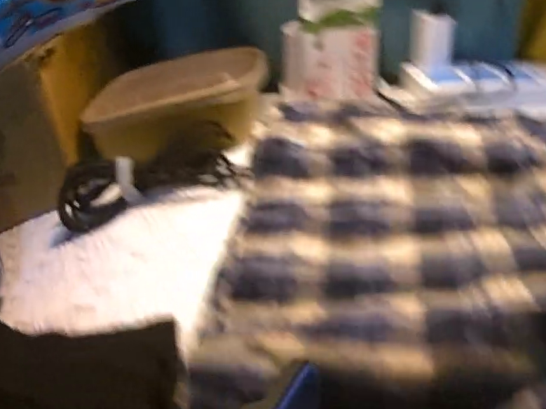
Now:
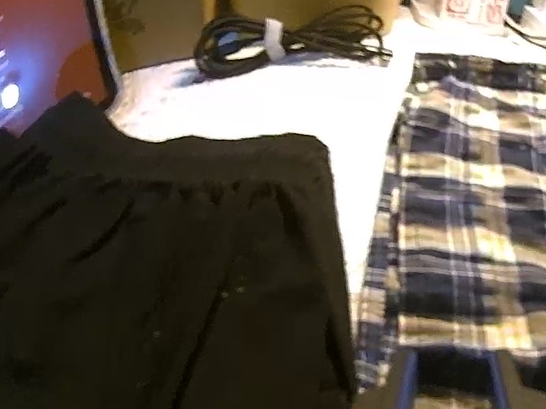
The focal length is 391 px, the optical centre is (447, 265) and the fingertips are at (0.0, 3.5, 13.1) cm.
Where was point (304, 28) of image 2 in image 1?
[157, 159]
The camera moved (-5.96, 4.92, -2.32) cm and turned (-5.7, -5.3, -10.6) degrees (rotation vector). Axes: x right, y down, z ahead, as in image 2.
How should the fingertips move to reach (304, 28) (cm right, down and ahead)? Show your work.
Same point in image 1: (157, 159)
Lens distortion: too large to triangulate
Estimated depth ≈ 24.2 cm
Right of the camera ≈ -10.8 cm
Down from the camera ≈ -18.0 cm
From the fingertips = (right, down, depth) - fingertips = (-10.8, -18.0, 24.2) - (0.0, 3.5, 13.1) = (-10.8, -21.5, 11.1) cm
Between the fingers? no
